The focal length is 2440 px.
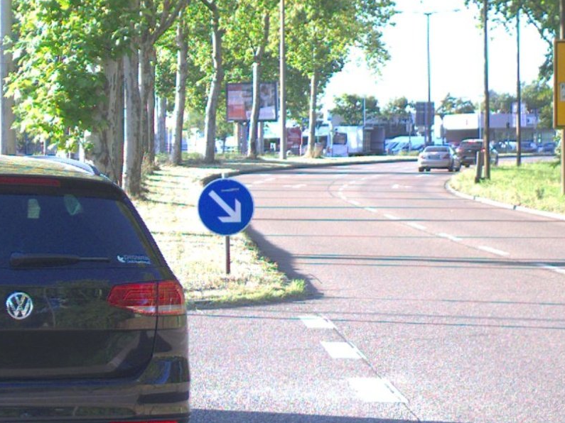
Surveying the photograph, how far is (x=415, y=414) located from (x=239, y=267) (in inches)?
516

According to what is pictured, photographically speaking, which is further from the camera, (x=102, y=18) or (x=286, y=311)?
(x=102, y=18)

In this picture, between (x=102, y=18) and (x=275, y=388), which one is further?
(x=102, y=18)

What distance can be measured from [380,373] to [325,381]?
0.67m

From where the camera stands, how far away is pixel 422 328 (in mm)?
20921

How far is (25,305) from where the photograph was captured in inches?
374

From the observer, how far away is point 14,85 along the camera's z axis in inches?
1477

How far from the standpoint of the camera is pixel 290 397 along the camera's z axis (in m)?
14.8

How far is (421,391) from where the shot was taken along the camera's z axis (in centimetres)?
1542

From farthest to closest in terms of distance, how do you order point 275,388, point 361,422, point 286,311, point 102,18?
point 102,18 → point 286,311 → point 275,388 → point 361,422

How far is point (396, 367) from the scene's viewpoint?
1699 centimetres

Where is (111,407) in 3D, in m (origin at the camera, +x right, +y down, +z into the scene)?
(-0.67, 0.77, 9.62)

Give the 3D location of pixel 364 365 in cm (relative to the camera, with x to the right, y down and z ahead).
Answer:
(58, 107, 1709)

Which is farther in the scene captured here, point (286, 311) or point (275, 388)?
point (286, 311)

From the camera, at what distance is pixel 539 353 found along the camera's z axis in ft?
60.7

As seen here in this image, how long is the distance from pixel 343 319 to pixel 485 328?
5.04ft

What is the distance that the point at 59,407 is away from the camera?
9490 mm

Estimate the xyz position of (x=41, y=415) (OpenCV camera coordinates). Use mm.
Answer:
(-928, 783, 9373)

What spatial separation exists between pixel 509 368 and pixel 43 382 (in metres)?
8.12

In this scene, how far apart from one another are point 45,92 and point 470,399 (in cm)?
2130

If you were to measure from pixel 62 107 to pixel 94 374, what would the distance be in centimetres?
2593

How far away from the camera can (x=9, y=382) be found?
9495mm

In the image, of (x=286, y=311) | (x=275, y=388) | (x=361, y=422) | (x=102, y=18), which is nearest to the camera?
(x=361, y=422)
